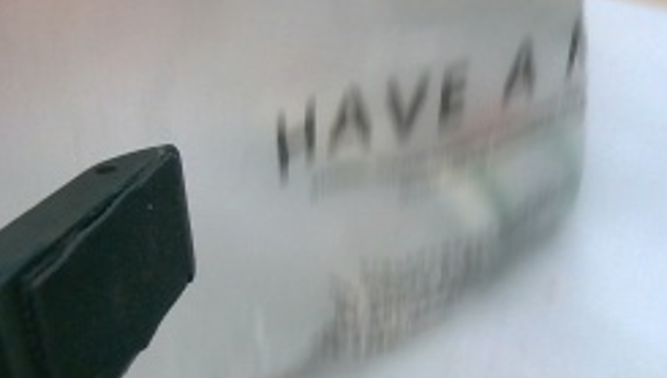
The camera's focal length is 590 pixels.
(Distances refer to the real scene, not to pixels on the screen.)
Input: What's the straight distance from pixel column 472, row 344 over to pixel column 25, row 373? No need to be exact.
Output: The estimated distance from pixel column 25, row 373 to pixel column 472, row 344 is 15 cm.
Input: What's the straight distance from pixel column 164, row 232 over to pixel column 611, row 96? No need to be exact.
Output: The estimated distance from pixel column 611, row 96 to pixel column 164, row 232 is 24 cm.
Input: What's the straight distance from pixel column 61, row 300 over to pixel column 611, row 235? No need to be exact.
Output: The estimated distance from pixel column 611, row 235 to pixel column 61, row 300 is 19 cm.
Input: Which lies at the greater depth: pixel column 164, row 232 or pixel column 611, row 235?
Output: For pixel column 164, row 232 versus pixel column 611, row 235, the deeper object is pixel column 611, row 235.
Input: Relative to the camera, is pixel column 611, row 96 farther off than pixel column 472, row 344? Return a boolean.
Output: True
Input: Depth ordering question: pixel column 442, row 311 in front of pixel column 61, row 300 relative to the camera? Return a boolean.
Output: False
Input: depth from camera for pixel column 25, row 373
No need to be exact.
Output: Along the camera's viewing axis, pixel column 25, row 373 is 7 cm out.
